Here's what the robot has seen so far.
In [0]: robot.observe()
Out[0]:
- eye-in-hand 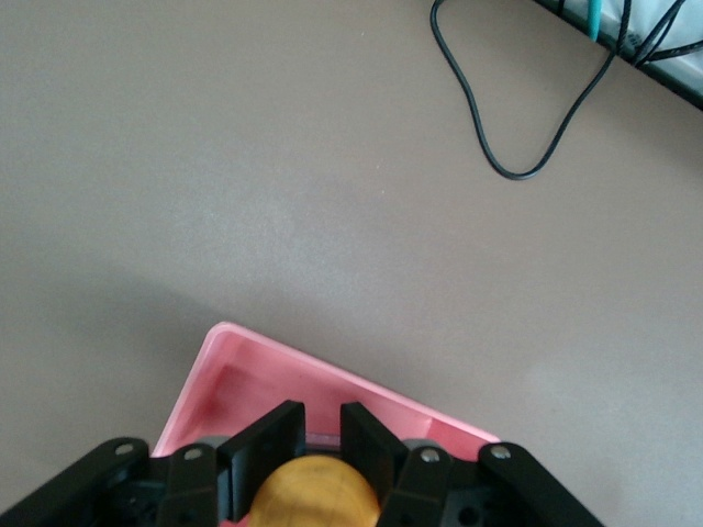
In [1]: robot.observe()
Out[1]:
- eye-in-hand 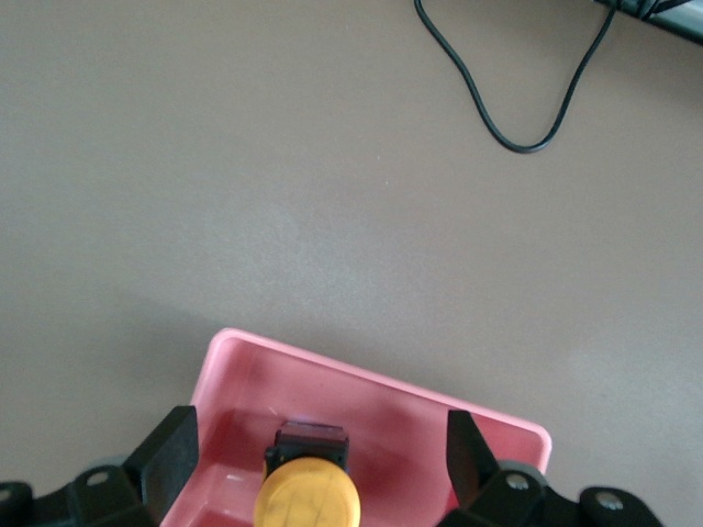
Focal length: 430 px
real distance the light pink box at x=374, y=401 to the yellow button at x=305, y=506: 9.0 cm
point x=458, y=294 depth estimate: 25.0 cm
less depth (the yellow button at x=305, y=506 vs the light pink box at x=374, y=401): the yellow button
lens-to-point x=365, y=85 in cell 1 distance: 26.2 cm
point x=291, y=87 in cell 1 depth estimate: 25.8 cm
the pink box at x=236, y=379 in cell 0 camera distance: 24.3 cm
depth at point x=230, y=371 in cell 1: 20.2 cm
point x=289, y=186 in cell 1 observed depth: 25.0 cm
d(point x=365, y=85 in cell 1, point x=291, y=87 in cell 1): 4.5 cm
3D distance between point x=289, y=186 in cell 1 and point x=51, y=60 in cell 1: 15.9 cm
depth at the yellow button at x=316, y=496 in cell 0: 11.4 cm
